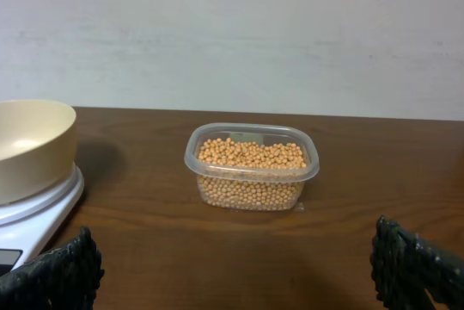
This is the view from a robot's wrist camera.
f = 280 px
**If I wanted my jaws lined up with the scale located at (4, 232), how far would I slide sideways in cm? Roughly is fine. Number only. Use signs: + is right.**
-23

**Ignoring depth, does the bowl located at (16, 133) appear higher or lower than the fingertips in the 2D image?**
higher

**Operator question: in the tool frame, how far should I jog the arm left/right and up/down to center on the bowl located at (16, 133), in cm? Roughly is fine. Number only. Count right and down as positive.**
[-29, 6]

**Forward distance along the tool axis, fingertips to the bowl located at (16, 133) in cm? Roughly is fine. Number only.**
28

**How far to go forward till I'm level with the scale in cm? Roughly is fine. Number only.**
15

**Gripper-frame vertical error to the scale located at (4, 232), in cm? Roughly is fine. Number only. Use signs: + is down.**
12

